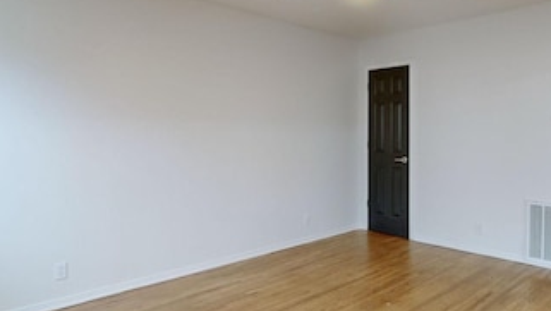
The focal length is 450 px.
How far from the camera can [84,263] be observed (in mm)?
3702

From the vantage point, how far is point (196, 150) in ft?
14.2

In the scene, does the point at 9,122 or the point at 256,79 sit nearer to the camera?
the point at 9,122

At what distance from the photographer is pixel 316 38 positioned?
5415 mm

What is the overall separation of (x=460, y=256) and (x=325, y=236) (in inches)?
63.8

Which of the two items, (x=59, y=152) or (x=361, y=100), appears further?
(x=361, y=100)

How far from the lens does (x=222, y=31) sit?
14.7ft

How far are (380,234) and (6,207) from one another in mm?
4014

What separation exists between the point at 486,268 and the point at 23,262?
3881 mm

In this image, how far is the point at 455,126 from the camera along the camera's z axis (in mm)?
4883

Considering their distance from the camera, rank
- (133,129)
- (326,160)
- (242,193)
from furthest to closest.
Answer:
(326,160), (242,193), (133,129)

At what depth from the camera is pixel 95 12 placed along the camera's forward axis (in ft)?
12.0

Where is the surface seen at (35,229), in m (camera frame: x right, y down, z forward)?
(-1.72, 0.52, 3.47)

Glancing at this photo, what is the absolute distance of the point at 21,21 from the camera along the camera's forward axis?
3.33m

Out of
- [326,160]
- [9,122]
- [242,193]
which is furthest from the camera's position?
[326,160]

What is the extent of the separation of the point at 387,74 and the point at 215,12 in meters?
2.36

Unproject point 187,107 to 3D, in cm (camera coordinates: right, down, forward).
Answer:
(-79, -45, 424)

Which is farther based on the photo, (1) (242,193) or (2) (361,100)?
(2) (361,100)

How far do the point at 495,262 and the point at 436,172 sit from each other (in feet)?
3.79

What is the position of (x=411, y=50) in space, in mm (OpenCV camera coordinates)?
(1648, -1271, 5280)

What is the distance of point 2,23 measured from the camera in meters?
3.25

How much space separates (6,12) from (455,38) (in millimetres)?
4188

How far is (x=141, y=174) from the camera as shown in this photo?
3968 millimetres
